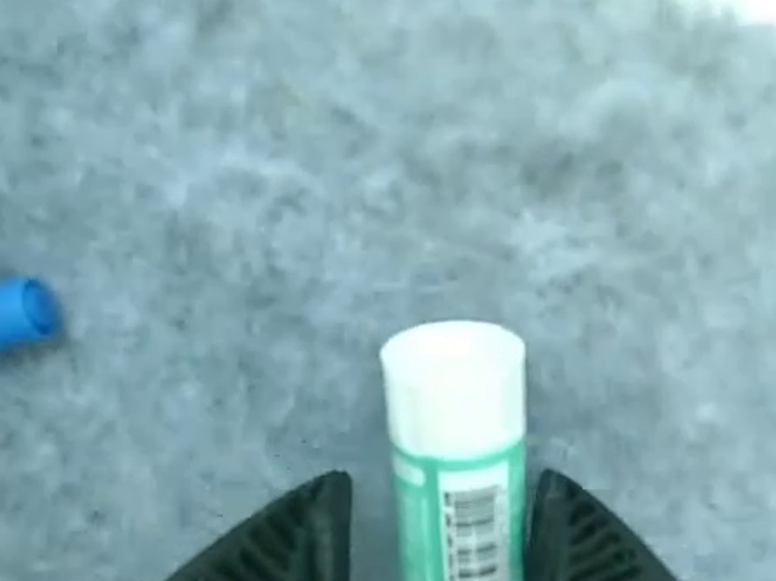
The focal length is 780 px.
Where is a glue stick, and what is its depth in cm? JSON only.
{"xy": [455, 412], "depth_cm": 9.8}
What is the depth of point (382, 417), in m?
0.123
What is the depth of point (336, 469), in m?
0.126
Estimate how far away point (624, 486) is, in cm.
12.6
